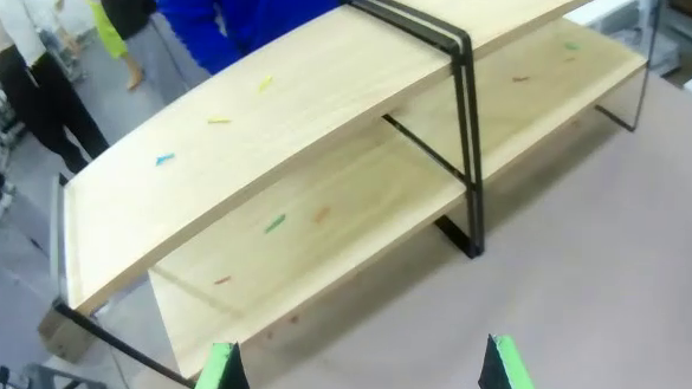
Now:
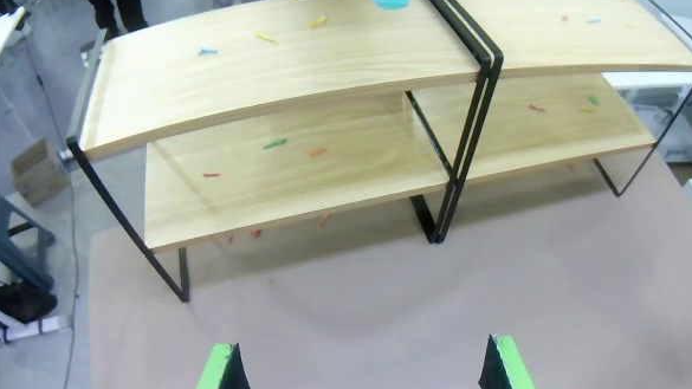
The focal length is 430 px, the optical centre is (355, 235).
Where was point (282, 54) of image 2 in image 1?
[241, 130]
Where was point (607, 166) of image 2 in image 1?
[610, 106]
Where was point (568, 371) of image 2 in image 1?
[660, 328]
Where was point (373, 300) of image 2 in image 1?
[438, 341]
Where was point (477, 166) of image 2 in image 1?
[488, 162]
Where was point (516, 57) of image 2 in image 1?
[481, 31]
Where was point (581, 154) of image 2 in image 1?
[581, 106]
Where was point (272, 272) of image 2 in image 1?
[325, 352]
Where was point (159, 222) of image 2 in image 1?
[188, 348]
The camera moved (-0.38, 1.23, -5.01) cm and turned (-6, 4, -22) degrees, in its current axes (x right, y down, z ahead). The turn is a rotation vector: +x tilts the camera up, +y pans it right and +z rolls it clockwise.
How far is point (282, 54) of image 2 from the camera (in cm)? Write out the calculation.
In image 1: (241, 130)
Lens distortion: too large to triangulate
Estimated depth ≈ 39.8 cm
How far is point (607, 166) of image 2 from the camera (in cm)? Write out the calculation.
In image 1: (610, 106)
Lens distortion: too large to triangulate
Estimated depth ≈ 77.9 cm
